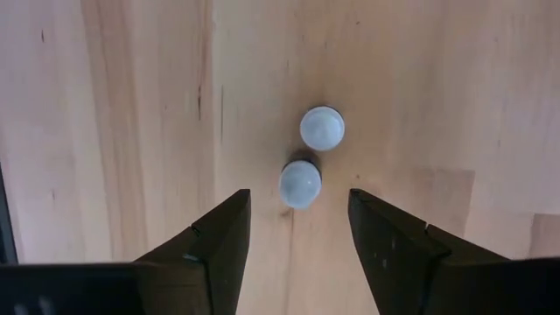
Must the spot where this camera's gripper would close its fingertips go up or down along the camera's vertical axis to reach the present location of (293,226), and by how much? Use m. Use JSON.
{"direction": "down", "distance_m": 0.019}

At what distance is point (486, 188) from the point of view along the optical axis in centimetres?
14.0

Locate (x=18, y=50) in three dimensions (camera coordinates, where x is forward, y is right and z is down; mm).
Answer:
(159, -147, -61)

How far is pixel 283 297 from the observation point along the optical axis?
0.554 feet

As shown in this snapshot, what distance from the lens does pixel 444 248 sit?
65 millimetres

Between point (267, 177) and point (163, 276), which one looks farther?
point (267, 177)

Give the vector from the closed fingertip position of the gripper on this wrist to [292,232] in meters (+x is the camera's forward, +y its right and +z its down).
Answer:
(0.050, -0.003, 0.023)

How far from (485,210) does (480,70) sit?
69 mm

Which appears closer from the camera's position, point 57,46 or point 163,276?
point 163,276

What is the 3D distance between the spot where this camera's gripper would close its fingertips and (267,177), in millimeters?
49

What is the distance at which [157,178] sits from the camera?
0.164 meters

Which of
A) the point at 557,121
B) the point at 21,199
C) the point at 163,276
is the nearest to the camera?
the point at 163,276

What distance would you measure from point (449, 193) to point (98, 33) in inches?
7.93

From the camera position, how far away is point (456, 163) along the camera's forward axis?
0.457 feet

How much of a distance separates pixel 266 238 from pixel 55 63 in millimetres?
154

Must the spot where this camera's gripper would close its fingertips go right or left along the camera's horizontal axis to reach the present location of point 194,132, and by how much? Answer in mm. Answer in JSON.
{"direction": "left", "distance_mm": 56}

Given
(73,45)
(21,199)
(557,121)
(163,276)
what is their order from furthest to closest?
(21,199), (73,45), (557,121), (163,276)

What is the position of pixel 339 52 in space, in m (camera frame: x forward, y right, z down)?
(0.136, 0.029, -0.051)

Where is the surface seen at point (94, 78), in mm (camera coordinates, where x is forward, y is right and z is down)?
(156, -102, -44)

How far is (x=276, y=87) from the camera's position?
0.144 m

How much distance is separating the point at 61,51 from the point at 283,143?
0.436 ft

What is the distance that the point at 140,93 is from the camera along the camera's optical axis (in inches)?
6.08

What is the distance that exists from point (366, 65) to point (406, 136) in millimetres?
40

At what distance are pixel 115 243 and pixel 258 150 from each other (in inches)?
4.39

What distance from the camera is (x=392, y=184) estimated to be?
0.146 m

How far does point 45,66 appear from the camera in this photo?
0.159 meters

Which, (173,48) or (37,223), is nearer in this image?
(173,48)
